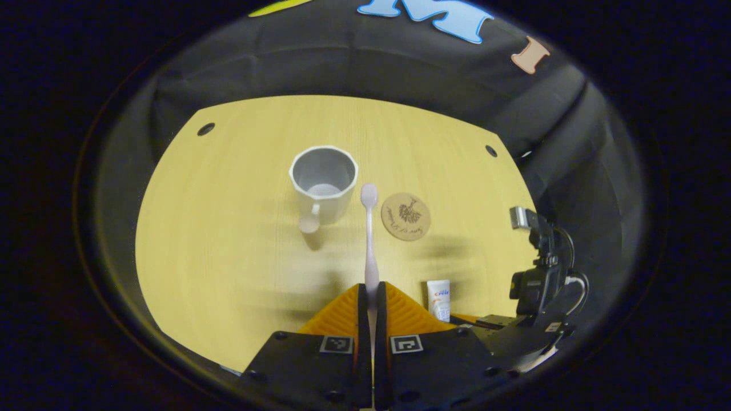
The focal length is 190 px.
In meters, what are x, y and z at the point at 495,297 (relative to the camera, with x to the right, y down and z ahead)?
(0.282, 0.222, 0.271)

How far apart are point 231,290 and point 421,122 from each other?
61.9 centimetres

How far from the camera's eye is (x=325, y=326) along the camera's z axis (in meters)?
0.078

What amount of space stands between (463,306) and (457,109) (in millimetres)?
713

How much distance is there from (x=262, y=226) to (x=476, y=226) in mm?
410

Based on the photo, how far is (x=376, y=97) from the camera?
0.511m

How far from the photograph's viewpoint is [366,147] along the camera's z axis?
361mm

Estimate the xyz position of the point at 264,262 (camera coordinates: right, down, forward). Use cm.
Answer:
(-15.0, 9.3, 22.5)

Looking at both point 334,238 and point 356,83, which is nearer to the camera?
point 334,238

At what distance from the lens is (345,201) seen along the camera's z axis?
0.729 feet

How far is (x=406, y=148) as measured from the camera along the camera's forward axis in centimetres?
38.7

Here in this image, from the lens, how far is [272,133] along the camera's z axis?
1.106 feet

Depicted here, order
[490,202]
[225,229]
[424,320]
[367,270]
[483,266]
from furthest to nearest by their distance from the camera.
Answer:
[490,202] > [483,266] > [225,229] > [367,270] > [424,320]

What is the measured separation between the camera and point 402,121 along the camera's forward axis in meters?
0.436

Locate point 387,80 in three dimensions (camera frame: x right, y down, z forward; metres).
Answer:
(0.068, -0.453, 0.435)

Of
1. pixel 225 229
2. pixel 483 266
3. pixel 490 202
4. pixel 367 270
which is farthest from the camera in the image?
pixel 490 202

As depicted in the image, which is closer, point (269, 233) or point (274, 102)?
point (269, 233)

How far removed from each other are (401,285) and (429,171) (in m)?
0.266

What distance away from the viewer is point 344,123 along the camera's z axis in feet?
1.263

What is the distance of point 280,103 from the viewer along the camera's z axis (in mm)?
394

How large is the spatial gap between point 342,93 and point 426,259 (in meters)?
0.605

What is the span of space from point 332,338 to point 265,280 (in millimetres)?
206
